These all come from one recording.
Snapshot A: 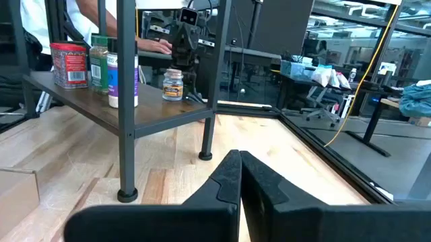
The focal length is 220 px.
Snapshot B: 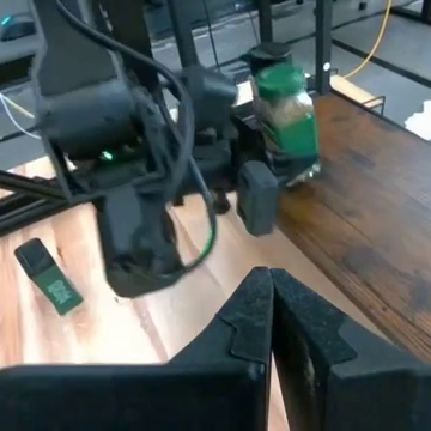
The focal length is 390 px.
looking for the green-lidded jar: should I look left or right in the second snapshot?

Right.

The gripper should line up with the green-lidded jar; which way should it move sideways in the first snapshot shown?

Left.

